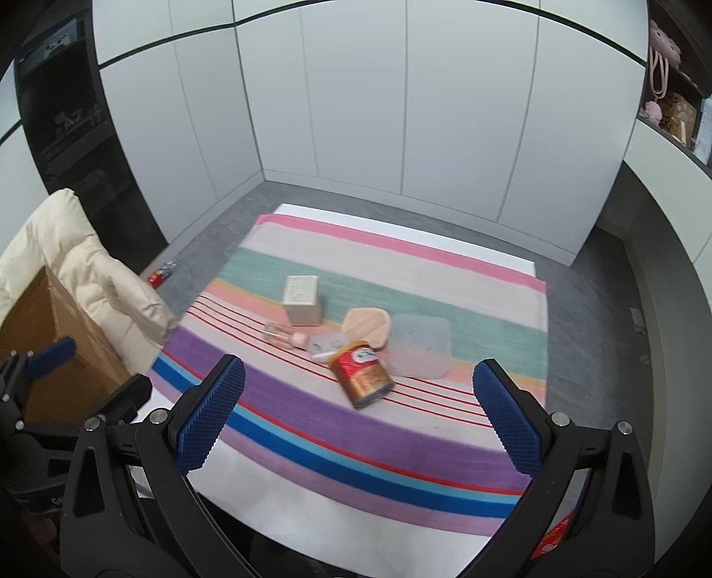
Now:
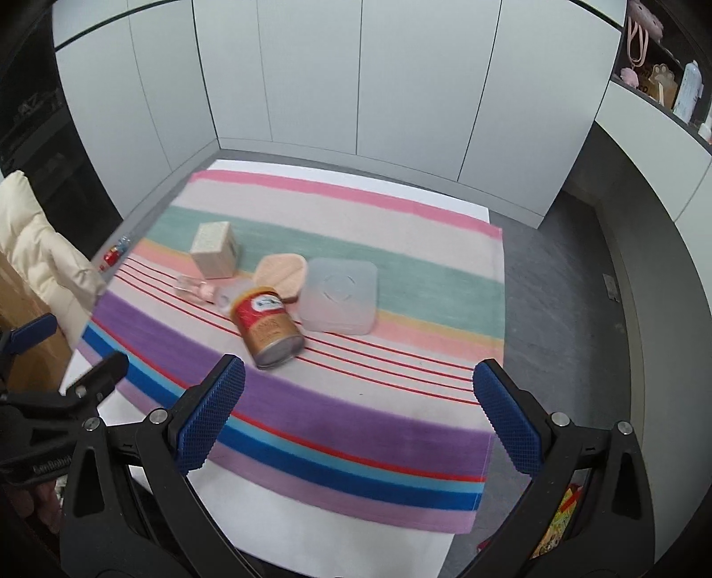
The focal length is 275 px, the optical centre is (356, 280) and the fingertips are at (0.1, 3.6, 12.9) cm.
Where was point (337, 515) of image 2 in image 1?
[412, 525]
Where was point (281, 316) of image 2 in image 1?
[377, 366]
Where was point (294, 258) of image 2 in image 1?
[378, 313]
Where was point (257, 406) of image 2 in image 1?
[349, 440]
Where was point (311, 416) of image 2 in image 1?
[393, 446]
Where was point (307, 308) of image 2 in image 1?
[393, 357]
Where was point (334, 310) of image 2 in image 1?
[416, 359]
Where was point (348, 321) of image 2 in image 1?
[427, 368]
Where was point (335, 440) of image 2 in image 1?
[413, 465]
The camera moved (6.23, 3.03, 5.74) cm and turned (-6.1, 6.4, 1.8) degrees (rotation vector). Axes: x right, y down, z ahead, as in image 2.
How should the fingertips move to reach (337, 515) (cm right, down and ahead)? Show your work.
In image 1: (412, 525)
Lens distortion: too large to triangulate
Depth by eye: about 18.1 cm
Right of the camera: about -1.7 cm
Down from the camera: about 21.4 cm
Offset = (right, down, depth) - fingertips = (-1.7, 21.4, 18.1) - (0.1, 3.6, 12.9) = (-1.8, 17.8, 5.2) cm
Between the fingers? no
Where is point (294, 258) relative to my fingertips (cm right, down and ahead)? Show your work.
In image 1: (378, 313)
Lens distortion: small
With the camera's turn undone = (378, 313) rotated by (6.1, -6.4, -1.8) degrees = (348, 283)
Parallax in x = 348 - 294 = 54 px
Pixels from centre = 348 - 356 = -8 px
Depth = (focal length * move right - pixels from centre * move ahead) / parallax = (275 * 6.23 - (-8) * 5.74) / 54 = (1713.25 - (-45.92)) / 54 = 1759.17 / 54 = 32.6 cm
Right of the camera: about -7.6 cm
Down from the camera: about -2.6 cm
Offset = (right, down, depth) - fingertips = (-7.6, -2.6, 32.6) - (0.1, 3.6, 12.9) = (-7.7, -6.2, 19.7) cm
Between the fingers? no
